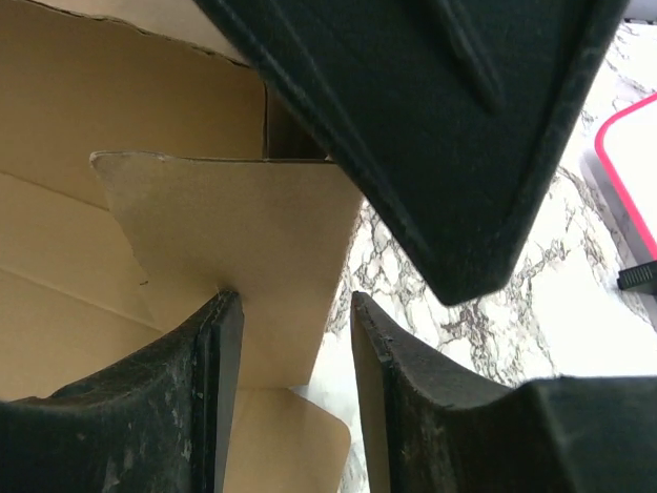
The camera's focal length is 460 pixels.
Input: Laying a cloth over one half of the frame, left or right, which half leaves the part of the box seen at <49, 251> uncovered? Return JSON.
Output: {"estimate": "right"}
Input: To bring the box seen at <49, 251> to the middle of the view, should the viewport pan right or left? Return JSON.
Output: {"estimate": "left"}
